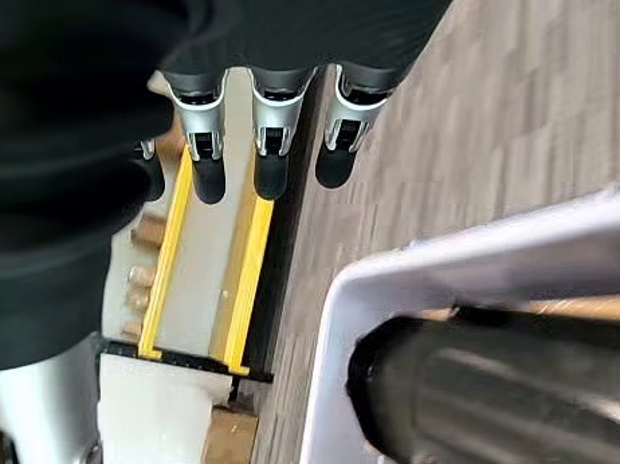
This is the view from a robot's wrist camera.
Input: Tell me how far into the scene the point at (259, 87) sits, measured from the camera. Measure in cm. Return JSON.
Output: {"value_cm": 13.6}
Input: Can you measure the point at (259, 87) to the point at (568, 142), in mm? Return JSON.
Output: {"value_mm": 894}
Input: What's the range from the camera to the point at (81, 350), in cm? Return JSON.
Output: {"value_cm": 7.1}
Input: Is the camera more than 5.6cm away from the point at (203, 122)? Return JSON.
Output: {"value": true}
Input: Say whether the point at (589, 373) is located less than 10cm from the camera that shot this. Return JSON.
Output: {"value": false}
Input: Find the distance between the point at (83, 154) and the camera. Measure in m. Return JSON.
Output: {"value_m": 0.053}
